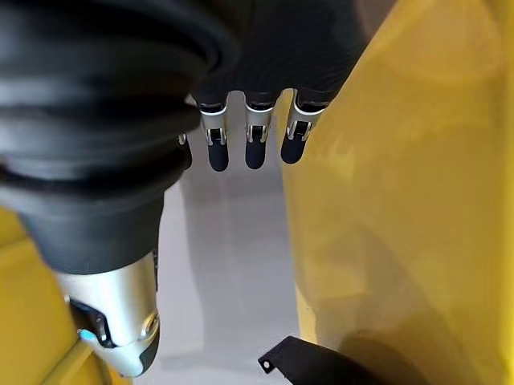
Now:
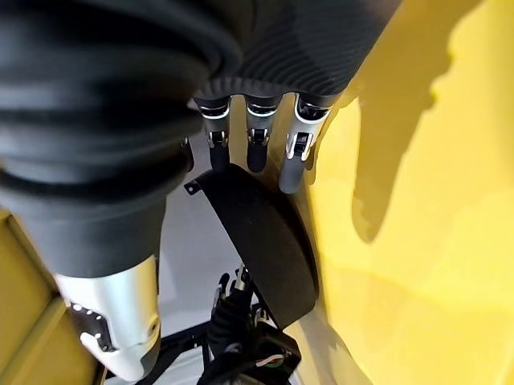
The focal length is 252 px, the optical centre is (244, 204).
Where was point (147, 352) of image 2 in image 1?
on the gripper
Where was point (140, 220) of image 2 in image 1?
on the gripper
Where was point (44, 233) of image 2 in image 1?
on the gripper
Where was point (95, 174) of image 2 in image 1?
on the gripper
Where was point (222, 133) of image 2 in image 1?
on the gripper
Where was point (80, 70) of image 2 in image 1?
on the gripper
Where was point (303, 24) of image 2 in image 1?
on the gripper
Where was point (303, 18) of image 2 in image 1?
on the gripper
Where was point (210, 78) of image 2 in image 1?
on the gripper
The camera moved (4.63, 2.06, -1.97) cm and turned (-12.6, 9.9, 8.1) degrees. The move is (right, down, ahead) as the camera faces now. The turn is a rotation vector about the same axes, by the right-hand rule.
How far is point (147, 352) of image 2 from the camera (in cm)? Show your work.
Match in image 1: it moves with the camera, so can't triangulate
Depth ≈ 9.8 cm
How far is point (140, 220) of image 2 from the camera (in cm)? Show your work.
Match in image 1: it moves with the camera, so can't triangulate
Depth ≈ 6.3 cm
